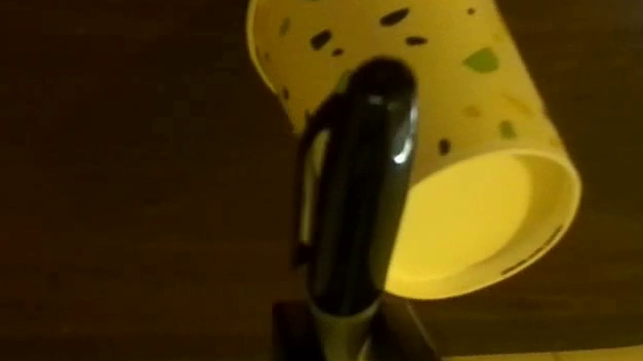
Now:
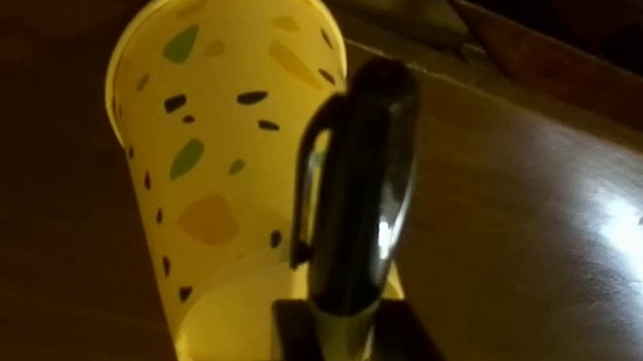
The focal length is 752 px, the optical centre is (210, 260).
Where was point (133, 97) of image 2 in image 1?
[278, 43]
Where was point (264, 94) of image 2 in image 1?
[405, 11]
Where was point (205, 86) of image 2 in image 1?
[347, 17]
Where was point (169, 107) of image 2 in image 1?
[316, 44]
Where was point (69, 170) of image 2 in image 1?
[226, 123]
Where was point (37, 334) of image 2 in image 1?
[221, 278]
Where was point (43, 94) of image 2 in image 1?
[192, 59]
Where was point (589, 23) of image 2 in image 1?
out of view
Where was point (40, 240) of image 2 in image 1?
[210, 192]
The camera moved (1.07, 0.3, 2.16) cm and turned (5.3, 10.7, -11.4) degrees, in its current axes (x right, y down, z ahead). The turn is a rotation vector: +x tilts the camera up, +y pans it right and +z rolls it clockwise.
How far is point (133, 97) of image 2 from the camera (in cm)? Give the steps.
In image 1: (278, 43)
Lens distortion: small
Without the rotation = (278, 43) rotated by (-5.3, -10.7, 11.4) degrees = (172, 120)
Shift in x = 172 − 133 = 39 px
Pixels from centre = 172 − 210 = -38 px
Depth = (focal length × move right − pixels from centre × move ahead) / shift = (752 × 1.07 − (-38) × 2.16) / 39 = (804.64 − (-82.08)) / 39 = 886.72 / 39 = 22.7 cm
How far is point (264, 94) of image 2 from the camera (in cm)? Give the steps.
In image 1: (405, 11)
Lens distortion: small
Without the rotation = (405, 11) rotated by (-5.3, -10.7, 11.4) degrees = (294, 120)
Shift in x = 294 − 264 = 30 px
Pixels from centre = 294 − 210 = 84 px
Depth = (focal length × move right − pixels from centre × move ahead) / shift = (752 × 1.07 − 84 × 2.16) / 30 = (804.64 − 181.44) / 30 = 623.2 / 30 = 20.8 cm
